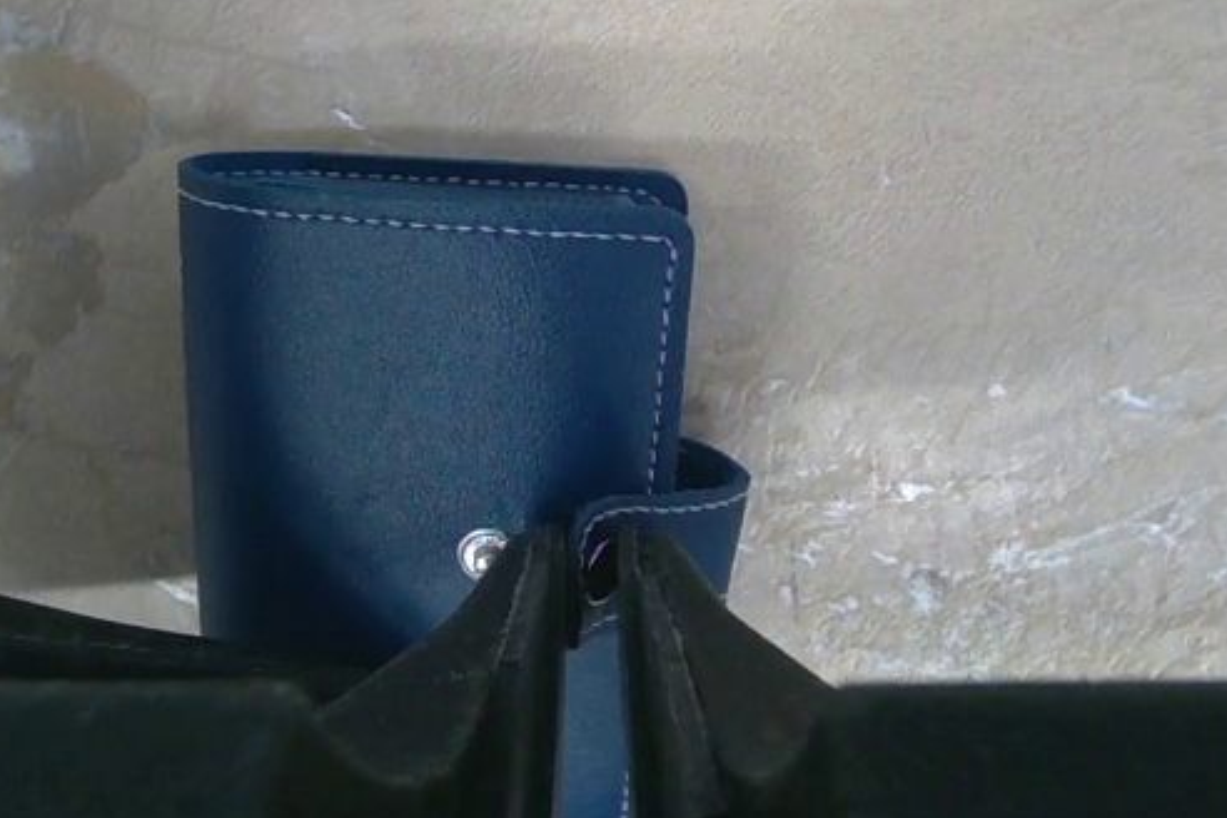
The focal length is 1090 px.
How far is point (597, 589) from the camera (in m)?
0.151
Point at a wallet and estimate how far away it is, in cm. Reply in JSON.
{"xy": [437, 300], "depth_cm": 14.4}
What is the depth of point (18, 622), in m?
0.130
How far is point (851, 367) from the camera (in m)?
0.175
